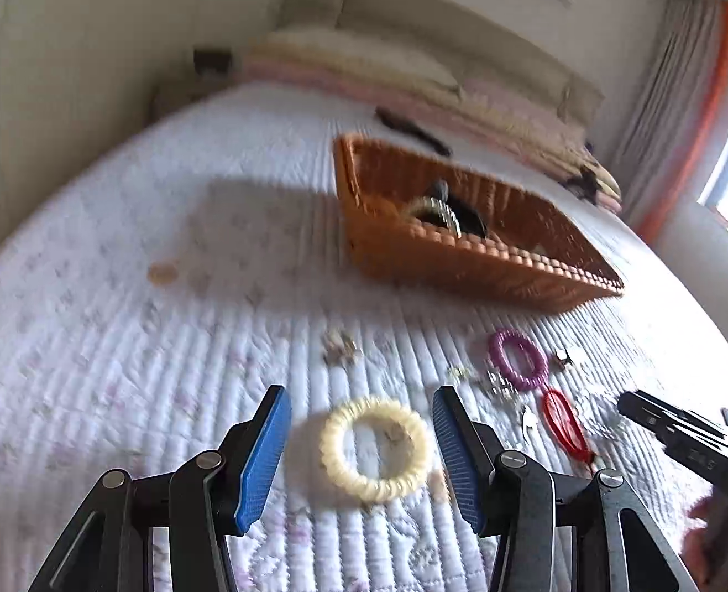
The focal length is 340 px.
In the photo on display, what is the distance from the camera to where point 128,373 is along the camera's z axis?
0.444ft

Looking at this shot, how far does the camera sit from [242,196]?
288mm

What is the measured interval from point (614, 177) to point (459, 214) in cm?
233.7

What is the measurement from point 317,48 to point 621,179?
2.066m

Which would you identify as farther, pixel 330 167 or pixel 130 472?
pixel 330 167

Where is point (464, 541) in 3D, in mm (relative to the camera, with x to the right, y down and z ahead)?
(46, 113, 123)

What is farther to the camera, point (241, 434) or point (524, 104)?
point (524, 104)

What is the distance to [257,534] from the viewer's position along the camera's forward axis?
106mm

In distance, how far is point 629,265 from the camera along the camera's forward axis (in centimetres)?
63.5

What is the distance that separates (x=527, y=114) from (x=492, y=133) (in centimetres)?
22.5

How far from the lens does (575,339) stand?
11.13 inches

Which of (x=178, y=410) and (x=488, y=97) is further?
(x=488, y=97)

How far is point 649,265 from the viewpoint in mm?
793

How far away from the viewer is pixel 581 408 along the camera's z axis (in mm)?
215

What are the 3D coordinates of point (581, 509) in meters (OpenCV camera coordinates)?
(0.055, 0.053, 0.060)

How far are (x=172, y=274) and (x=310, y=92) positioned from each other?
0.905m

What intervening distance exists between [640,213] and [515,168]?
1424 millimetres

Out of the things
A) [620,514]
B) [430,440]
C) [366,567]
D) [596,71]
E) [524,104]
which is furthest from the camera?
[596,71]

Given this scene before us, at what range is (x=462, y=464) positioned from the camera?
0.082 metres

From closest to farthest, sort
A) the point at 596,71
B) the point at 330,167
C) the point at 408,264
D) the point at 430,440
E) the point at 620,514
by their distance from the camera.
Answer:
the point at 620,514
the point at 430,440
the point at 408,264
the point at 330,167
the point at 596,71

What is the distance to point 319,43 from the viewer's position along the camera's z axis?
910mm

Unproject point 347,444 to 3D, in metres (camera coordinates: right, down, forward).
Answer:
(-0.008, 0.069, 0.149)

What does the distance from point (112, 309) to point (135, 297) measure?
0.016 metres
